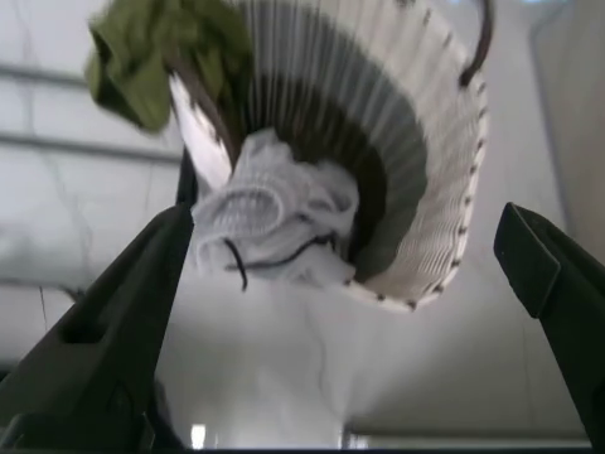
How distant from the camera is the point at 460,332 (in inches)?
33.64

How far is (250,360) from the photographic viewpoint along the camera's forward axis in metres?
0.781

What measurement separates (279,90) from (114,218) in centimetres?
40.5

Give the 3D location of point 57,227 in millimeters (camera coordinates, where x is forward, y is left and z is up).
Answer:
(781, 462, -1)

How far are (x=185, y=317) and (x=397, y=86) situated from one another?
55.5 centimetres

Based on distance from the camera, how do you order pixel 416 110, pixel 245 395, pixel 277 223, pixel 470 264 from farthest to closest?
pixel 470 264
pixel 245 395
pixel 416 110
pixel 277 223

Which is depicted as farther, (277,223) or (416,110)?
(416,110)

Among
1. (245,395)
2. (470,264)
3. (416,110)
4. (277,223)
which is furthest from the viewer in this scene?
(470,264)

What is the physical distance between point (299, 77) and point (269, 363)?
54.3cm

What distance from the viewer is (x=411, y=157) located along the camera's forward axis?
63.5cm

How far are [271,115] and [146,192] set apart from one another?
294 millimetres

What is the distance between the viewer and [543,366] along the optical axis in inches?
34.01

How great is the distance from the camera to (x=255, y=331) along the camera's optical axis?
79.5cm

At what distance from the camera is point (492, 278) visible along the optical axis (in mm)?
896

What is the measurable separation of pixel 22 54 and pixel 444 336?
1.054m

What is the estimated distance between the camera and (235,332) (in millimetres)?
789

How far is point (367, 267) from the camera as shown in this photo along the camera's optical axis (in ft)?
1.996

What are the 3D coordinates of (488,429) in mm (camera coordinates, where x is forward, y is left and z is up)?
(809, -376, -410)

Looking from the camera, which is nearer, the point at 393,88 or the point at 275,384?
the point at 393,88

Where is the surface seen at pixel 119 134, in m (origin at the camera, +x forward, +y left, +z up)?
(0.844, 0.374, 0.190)

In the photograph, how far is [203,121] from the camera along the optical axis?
0.381 m

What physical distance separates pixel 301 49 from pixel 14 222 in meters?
0.616

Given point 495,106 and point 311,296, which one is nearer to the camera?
point 311,296
